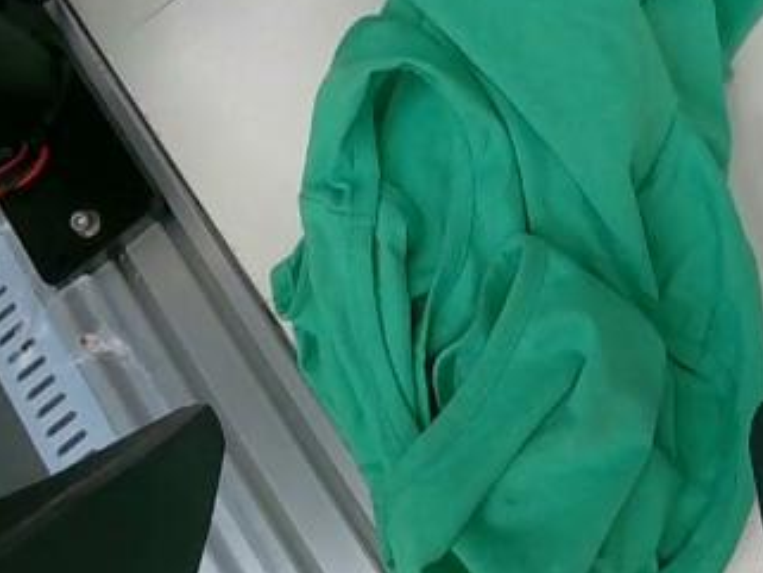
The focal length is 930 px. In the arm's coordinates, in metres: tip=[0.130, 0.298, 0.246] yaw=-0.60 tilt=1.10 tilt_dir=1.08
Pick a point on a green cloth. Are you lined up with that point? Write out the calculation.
Green cloth: at (521, 298)
Where the gripper would land if lowered straight down: (603, 477)
Error right in the image ≈ -0.027 m
Error up in the image ≈ 0.065 m
Image right, in the arm's axes = (cos(yaw), sin(yaw)) = (cos(-0.60), sin(-0.60)) = (0.825, -0.565)
Image up, in the arm's axes = (-sin(yaw), cos(yaw)) = (0.565, 0.825)
Move = error right · image right + error up · image up = -0.027 · (0.825, -0.565) + 0.065 · (0.565, 0.825) = (0.014, 0.069) m
Target = tip + move = (0.130, 0.298) + (0.014, 0.069) = (0.144, 0.367) m
Distance to move = √(0.014² + 0.069²) = 0.070 m
Lined up (within 0.02 m)? 0.070 ≥ 0.02, so no
